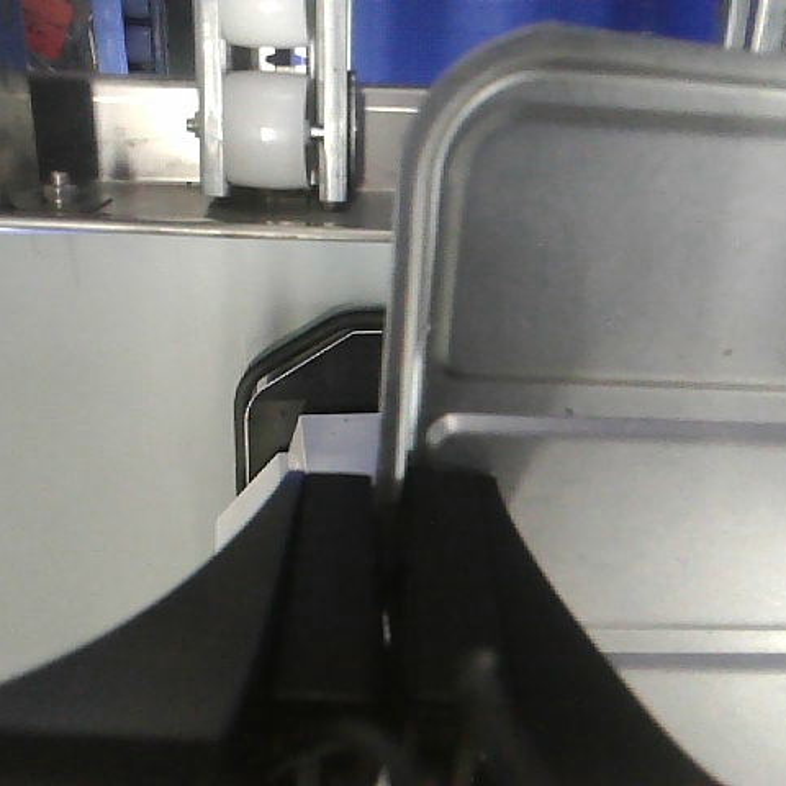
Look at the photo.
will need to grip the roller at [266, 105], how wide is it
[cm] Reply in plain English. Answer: The roller at [266, 105] is roughly 2.2 cm across.
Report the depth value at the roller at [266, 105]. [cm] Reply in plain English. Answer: The z-distance from the camera to the roller at [266, 105] is 21.5 cm.
